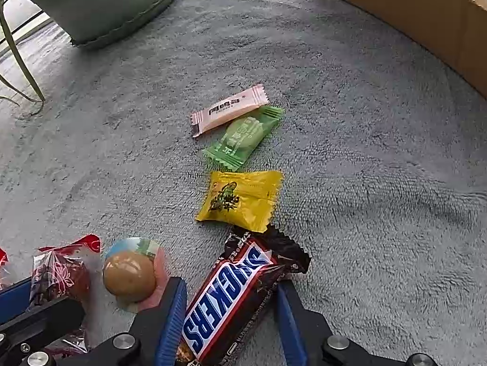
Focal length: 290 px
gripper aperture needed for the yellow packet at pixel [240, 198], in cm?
Something like 2.5 cm.
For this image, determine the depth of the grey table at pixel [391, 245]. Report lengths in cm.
That's 11.5 cm.
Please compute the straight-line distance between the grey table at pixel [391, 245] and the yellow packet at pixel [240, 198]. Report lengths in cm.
Just about 7.2 cm.
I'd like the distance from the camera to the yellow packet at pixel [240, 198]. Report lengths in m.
Approximately 0.129 m.
